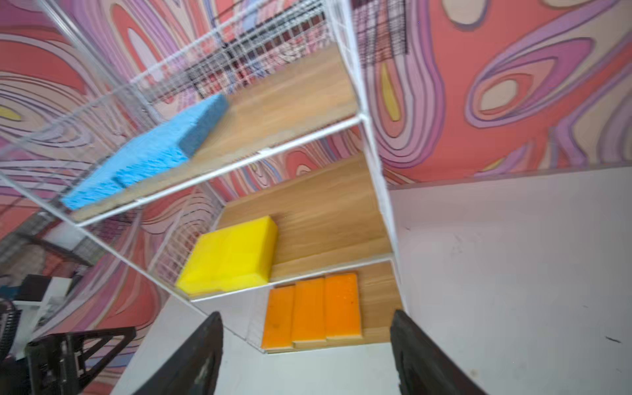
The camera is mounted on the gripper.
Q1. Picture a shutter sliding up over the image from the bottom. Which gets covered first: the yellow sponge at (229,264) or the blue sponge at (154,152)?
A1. the yellow sponge

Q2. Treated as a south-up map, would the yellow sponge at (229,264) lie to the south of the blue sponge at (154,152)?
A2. no

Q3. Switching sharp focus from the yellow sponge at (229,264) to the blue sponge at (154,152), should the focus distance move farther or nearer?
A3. nearer

